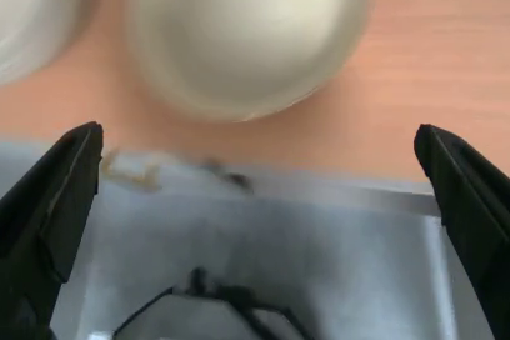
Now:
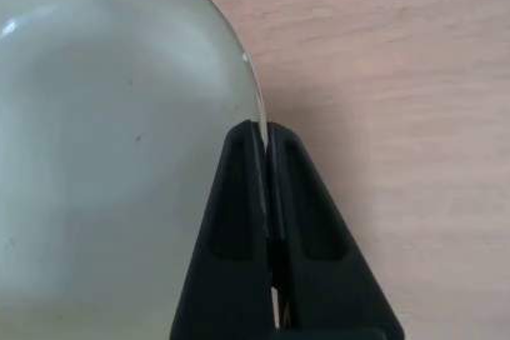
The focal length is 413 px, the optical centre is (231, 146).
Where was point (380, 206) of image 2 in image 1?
[424, 112]
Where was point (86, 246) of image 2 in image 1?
[227, 106]
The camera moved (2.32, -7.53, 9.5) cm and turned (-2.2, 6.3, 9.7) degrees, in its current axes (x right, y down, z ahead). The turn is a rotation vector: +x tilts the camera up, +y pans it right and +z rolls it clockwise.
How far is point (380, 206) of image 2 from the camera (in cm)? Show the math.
In image 1: (424, 112)
Lens distortion: small
Corrected for the turn = (424, 112) rotated by (2.2, -6.3, -9.7) degrees = (363, 71)
Shift in y = 71 - 206 = -135 px
Pixels from centre = 71 - 146 = -75 px
Depth = (focal length · move down - pixels from centre · move ahead) / shift = (413 · (-7.53) - (-75) · 9.5) / (-135) = (-3109.89 - (-712.5)) / (-135) = -2397.39 / (-135) = 17.8 cm
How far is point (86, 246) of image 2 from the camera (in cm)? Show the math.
In image 1: (227, 106)
Lens distortion: small
Corrected for the turn = (227, 106) rotated by (2.2, -6.3, -9.7) degrees = (173, 95)
Shift in y = 95 - 246 = -151 px
Pixels from centre = 95 - 146 = -51 px
Depth = (focal length · move down - pixels from centre · move ahead) / shift = (413 · (-7.53) - (-51) · 9.5) / (-151) = (-3109.89 - (-484.5)) / (-151) = -2625.39 / (-151) = 17.4 cm
